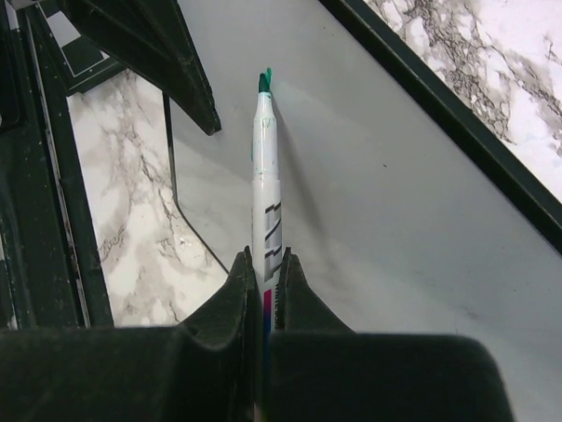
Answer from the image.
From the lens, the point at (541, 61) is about 34.6 centimeters away.
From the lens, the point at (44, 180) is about 38.6 centimeters away.
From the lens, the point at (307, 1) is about 9.1 centimeters away.
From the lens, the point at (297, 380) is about 3.2 centimeters away.
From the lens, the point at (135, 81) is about 38.5 centimeters away.
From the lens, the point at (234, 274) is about 11.1 centimeters away.
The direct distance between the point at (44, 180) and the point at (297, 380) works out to 43.7 centimeters.
